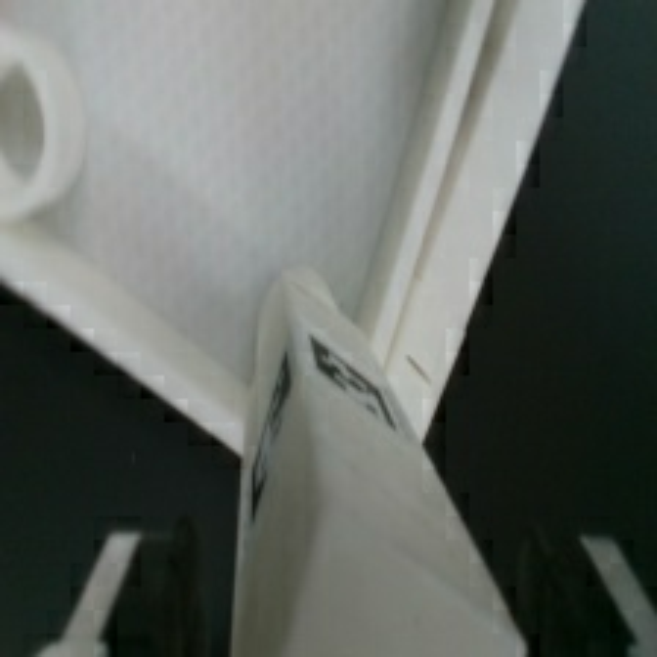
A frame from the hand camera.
Input: How much distance separates the camera from the tabletop at (221, 206)?
Options: 177 millimetres | 90 millimetres
Output: 177 millimetres
Input: How much distance separates the camera from the spot at pixel (177, 195)?
Options: 457 millimetres | 107 millimetres | 282 millimetres | 174 millimetres
Output: 174 millimetres
Input: How much distance separates the camera from the spot at pixel (65, 353)?
Options: 176 millimetres | 124 millimetres
Output: 176 millimetres
Input: How much distance separates the camera from the spot at pixel (508, 406)?
Options: 209 millimetres | 97 millimetres
Output: 209 millimetres
